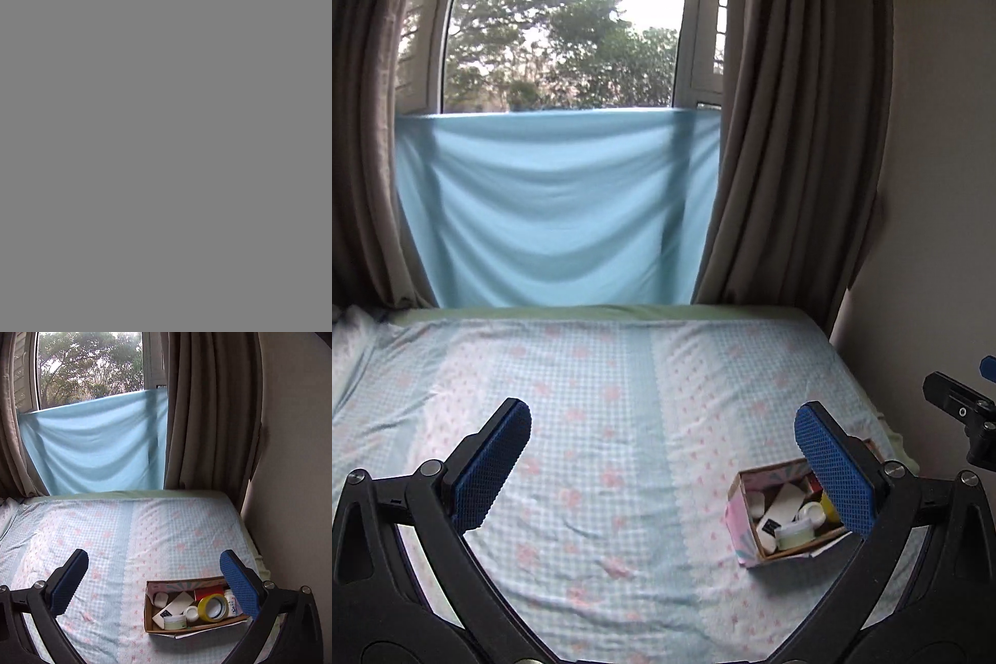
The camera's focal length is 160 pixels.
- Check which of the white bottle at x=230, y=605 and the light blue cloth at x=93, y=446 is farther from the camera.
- The light blue cloth
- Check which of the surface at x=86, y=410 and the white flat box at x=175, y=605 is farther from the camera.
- The surface at x=86, y=410
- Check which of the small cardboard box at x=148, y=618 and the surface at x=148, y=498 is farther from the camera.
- The surface at x=148, y=498
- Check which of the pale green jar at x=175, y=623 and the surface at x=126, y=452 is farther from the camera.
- The surface at x=126, y=452
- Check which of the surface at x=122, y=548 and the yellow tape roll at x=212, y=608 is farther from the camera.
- The surface at x=122, y=548
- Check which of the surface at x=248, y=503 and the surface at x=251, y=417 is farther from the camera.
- The surface at x=248, y=503
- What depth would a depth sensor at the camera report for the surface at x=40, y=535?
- 25.8 inches
